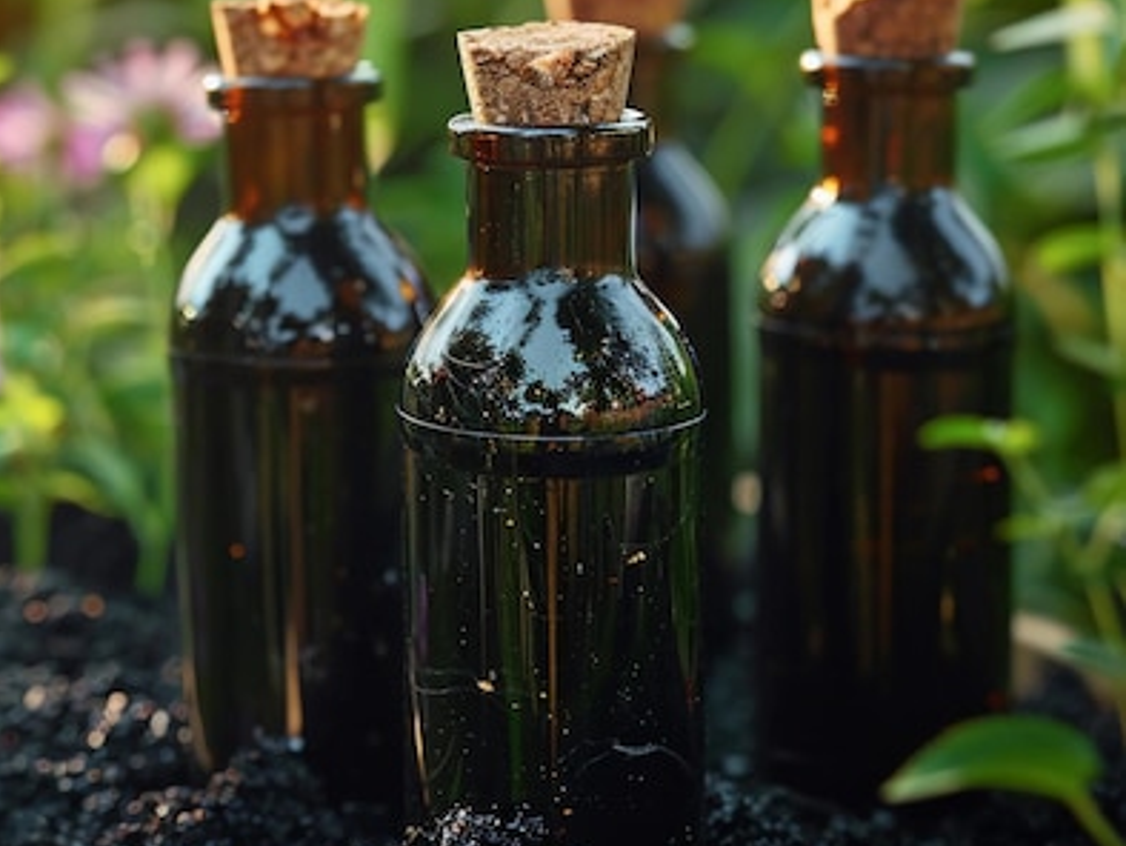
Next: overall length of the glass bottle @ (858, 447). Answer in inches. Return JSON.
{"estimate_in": 6.4}
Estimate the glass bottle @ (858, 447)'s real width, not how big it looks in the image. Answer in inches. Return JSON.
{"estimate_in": 2.1}
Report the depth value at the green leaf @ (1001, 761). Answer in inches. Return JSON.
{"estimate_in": 22.3}
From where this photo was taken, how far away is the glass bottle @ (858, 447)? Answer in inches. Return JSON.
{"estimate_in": 29.7}
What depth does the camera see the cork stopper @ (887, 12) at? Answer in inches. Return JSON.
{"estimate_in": 29.3}
